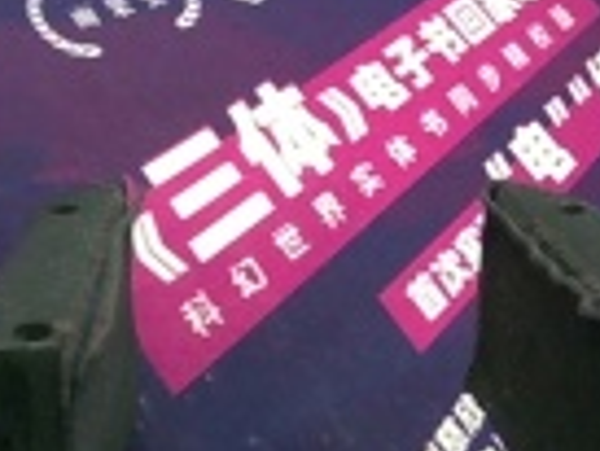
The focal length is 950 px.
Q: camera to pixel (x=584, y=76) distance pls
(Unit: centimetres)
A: 18.7
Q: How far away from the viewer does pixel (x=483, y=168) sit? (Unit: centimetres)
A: 16.3
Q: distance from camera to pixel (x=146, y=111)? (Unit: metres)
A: 0.135
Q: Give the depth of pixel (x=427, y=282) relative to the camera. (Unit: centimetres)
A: 14.5
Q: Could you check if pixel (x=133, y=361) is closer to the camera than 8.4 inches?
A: Yes
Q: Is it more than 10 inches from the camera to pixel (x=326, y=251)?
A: No
